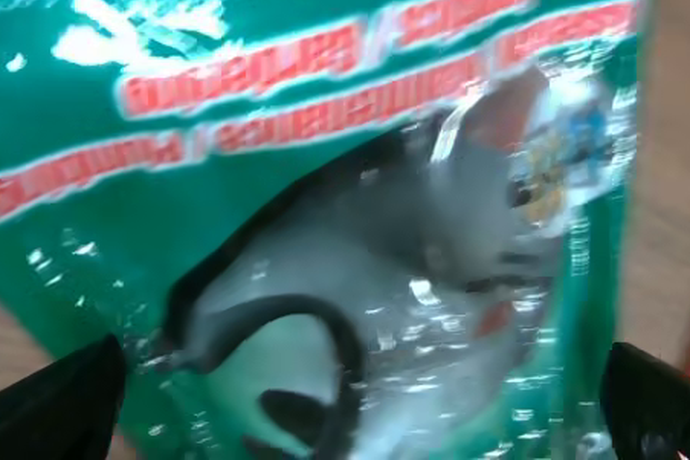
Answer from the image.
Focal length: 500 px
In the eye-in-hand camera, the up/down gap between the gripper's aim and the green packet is 0.034 metres up.
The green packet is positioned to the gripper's left.
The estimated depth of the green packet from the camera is 0.120 metres.
